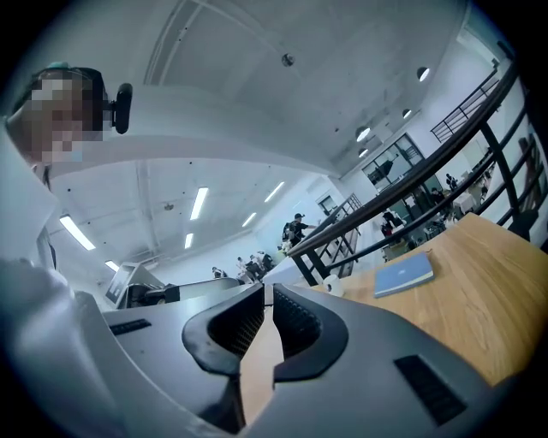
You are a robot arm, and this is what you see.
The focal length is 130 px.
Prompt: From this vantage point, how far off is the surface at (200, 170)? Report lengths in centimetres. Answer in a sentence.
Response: In this image, the depth of the surface at (200, 170) is roughly 288.6 centimetres.

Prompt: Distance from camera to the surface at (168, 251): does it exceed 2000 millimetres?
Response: Yes

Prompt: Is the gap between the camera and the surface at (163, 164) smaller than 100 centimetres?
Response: No

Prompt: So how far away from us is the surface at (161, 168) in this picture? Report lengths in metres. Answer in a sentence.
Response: The surface at (161, 168) has a depth from the camera of 2.118 metres.

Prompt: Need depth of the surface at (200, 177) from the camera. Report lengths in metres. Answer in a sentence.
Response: The surface at (200, 177) lies at roughly 3.069 metres from the camera.

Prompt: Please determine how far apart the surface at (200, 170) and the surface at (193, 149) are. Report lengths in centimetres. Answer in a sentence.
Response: The segment joining the surface at (200, 170) and the surface at (193, 149) has a length of 226.6 centimetres.

